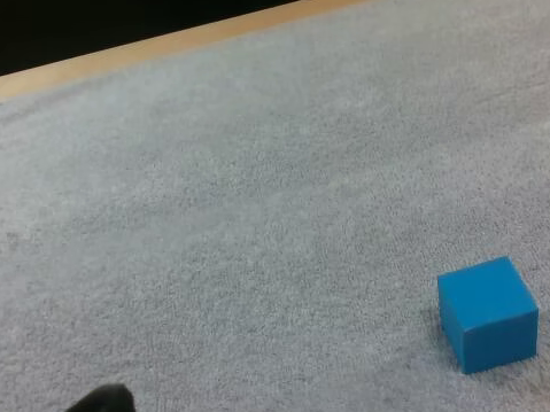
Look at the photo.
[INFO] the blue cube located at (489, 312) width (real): 5 centimeters
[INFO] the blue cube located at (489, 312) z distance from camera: 31 centimeters
